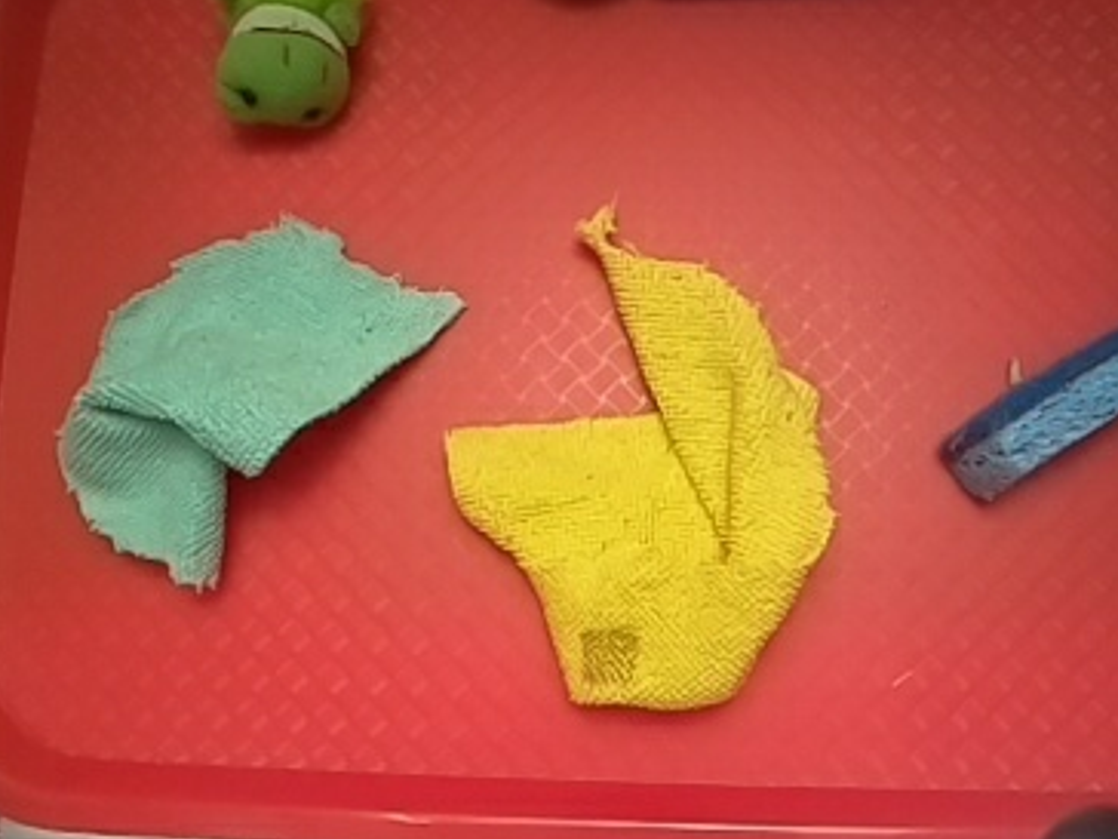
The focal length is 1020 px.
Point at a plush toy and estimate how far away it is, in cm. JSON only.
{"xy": [287, 29], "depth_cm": 28.3}
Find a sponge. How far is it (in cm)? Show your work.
Position in the image: (1073, 404)
Edge pixels: (1055, 363), (1098, 430)
Size in the image = √((1098 - 1055)² + (430 - 363)²) = 80 px
True size ≈ 2.2 cm
Depth = focal length × true size / size in the image = 1020 × 2.2 / 80 = 28.1 cm
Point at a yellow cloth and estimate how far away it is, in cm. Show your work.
Position in the image: (661, 496)
Edge pixels: (549, 632), (756, 308)
Size in the image = √((756 - 549)² + (632 - 308)²) = 384 px
True size ≈ 10.3 cm
Depth = focal length × true size / size in the image = 1020 × 10.3 / 384 = 27.4 cm
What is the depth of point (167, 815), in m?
0.273
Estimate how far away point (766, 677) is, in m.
0.282
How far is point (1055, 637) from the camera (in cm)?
27.9
